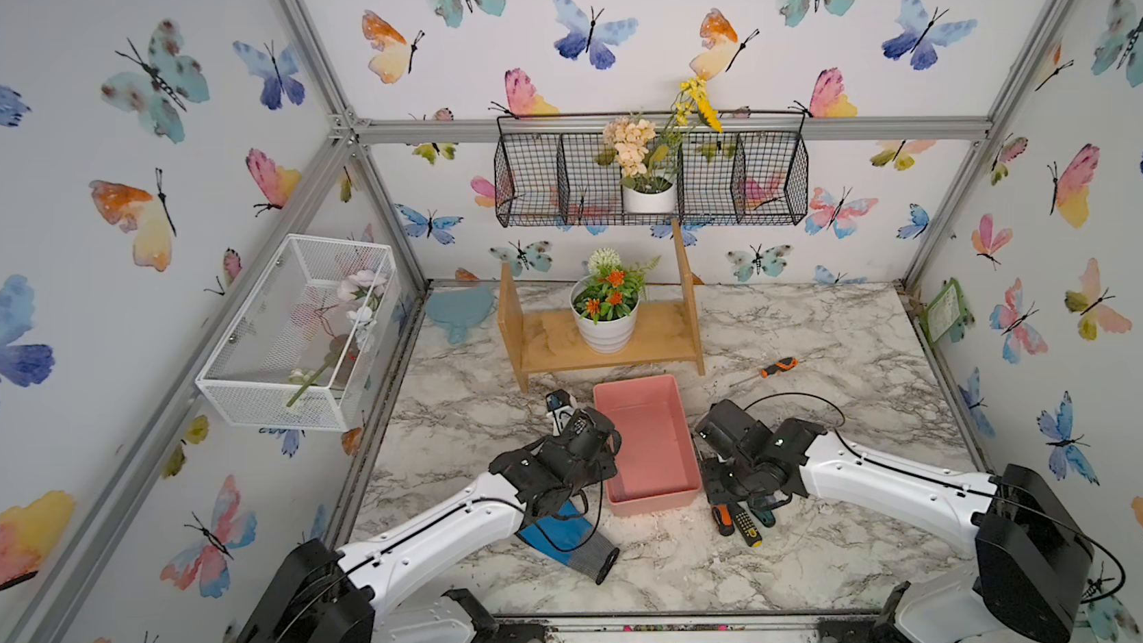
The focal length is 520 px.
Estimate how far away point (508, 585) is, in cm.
81.8
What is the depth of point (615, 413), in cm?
100.5
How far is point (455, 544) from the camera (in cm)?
49.8
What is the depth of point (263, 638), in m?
0.428
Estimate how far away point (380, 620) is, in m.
0.444
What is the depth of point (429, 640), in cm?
56.3
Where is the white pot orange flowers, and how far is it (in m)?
(606, 300), 0.901 m
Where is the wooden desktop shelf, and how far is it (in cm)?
(542, 339), 103.5 cm
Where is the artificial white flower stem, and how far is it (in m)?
(358, 290), 0.782 m
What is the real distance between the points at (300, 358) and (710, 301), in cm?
80.8
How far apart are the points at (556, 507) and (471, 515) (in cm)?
11.9
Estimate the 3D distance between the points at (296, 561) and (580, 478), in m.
0.322
